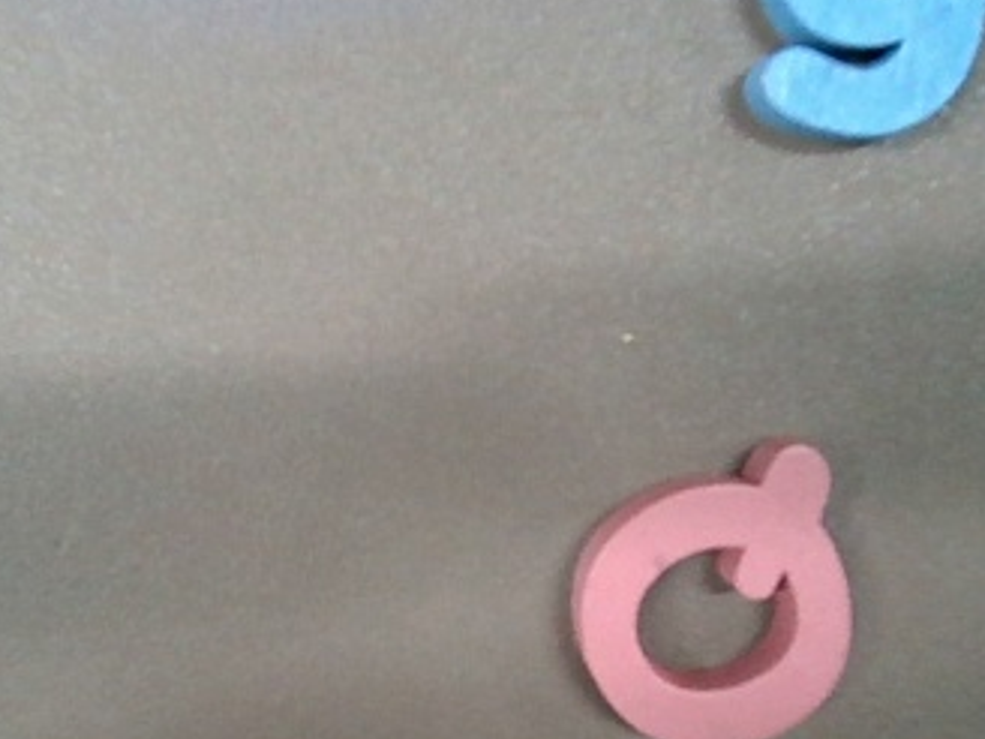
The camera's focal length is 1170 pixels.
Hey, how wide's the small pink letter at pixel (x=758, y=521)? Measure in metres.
Best guess: 0.032 metres.
